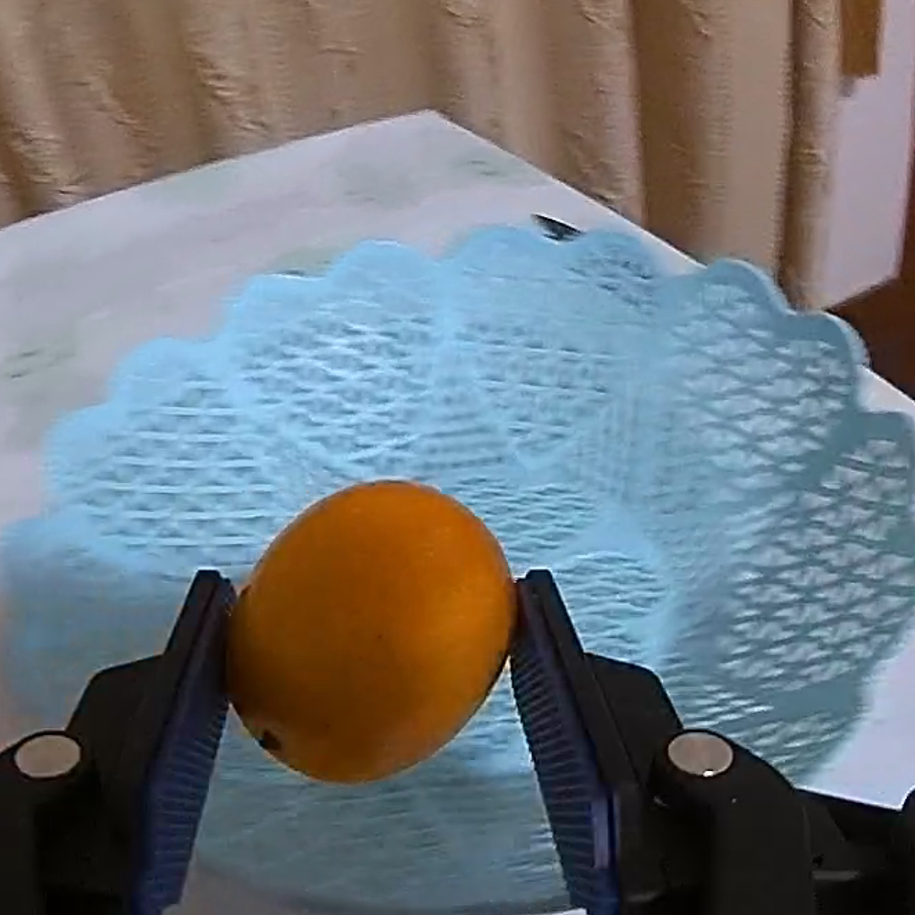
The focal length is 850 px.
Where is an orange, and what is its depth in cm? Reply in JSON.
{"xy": [371, 627], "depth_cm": 10.2}
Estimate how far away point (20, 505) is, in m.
0.287
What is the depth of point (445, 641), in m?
0.104
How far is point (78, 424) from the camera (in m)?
0.222
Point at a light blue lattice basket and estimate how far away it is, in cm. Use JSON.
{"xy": [655, 440], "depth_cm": 23.9}
